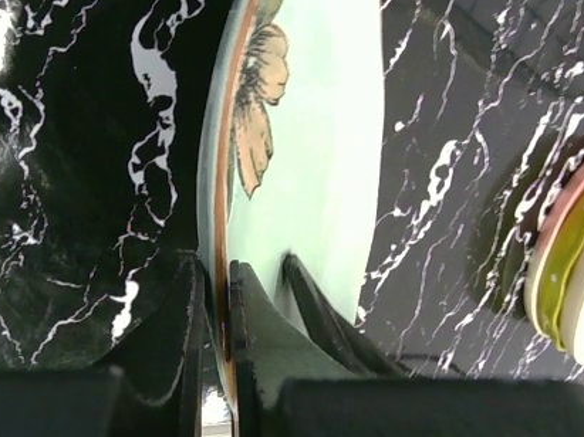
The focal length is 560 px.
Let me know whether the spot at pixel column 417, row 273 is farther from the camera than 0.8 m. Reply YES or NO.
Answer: NO
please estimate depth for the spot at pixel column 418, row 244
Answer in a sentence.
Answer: That's 0.383 m.
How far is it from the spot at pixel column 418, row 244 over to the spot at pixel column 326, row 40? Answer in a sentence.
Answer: I get 0.218 m.
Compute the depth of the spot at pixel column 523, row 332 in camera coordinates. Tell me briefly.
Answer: Approximately 0.562 m.
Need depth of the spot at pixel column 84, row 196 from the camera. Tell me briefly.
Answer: Around 0.213 m.
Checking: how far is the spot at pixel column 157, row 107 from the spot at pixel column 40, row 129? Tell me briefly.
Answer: About 0.047 m.
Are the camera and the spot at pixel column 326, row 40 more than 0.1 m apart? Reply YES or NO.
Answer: YES
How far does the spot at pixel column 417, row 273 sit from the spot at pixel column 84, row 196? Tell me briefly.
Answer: 0.253 m
